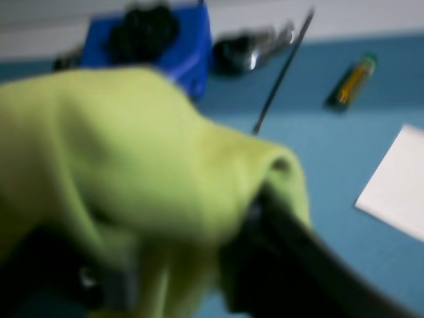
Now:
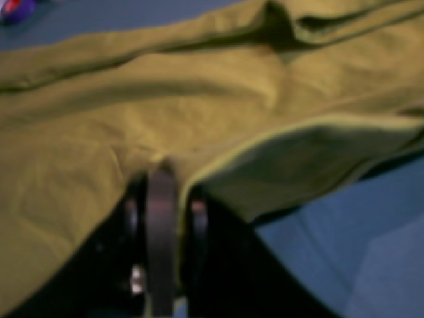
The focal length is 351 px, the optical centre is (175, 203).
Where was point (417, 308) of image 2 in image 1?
out of view
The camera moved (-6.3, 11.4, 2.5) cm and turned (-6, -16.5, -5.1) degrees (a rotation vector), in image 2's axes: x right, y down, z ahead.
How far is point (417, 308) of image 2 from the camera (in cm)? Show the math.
Match in image 1: out of view, so can't triangulate
Depth by eye ~ 16.7 cm
